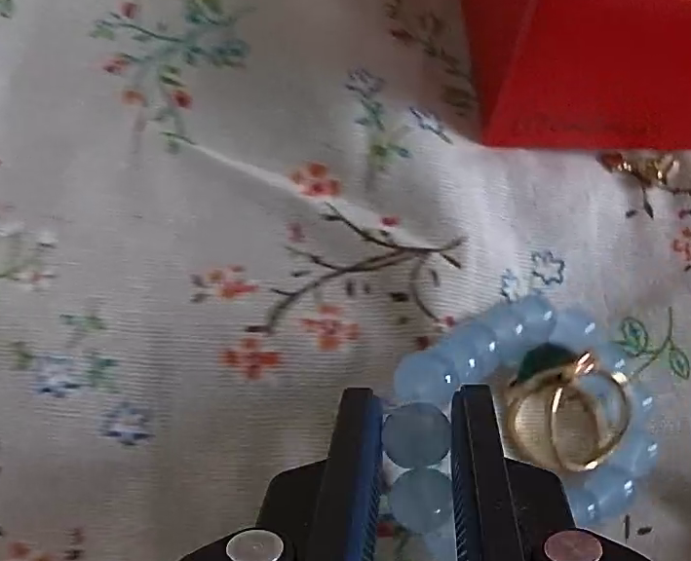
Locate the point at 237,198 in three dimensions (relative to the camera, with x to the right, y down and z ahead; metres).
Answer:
(-0.026, -0.019, 0.166)

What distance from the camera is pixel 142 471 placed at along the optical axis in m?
0.144

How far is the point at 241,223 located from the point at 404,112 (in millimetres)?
49

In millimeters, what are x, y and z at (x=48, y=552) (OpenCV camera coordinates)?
(-65, 59, 137)

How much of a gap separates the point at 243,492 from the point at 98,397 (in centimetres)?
3.7

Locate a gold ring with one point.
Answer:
[571,423]

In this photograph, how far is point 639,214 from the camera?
0.177 m

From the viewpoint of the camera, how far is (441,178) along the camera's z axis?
0.168 m

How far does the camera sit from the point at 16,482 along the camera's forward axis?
0.464ft

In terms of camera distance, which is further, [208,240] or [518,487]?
[208,240]

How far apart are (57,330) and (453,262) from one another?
0.303 feet

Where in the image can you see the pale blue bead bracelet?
[481,355]

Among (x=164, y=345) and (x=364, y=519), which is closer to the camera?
(x=364, y=519)

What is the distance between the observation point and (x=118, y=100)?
0.176m

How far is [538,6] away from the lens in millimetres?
134

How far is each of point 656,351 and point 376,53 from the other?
0.105 metres

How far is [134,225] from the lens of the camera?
0.164 meters

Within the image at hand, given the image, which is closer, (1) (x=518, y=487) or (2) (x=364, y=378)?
(1) (x=518, y=487)

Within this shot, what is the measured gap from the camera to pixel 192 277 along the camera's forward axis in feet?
0.523
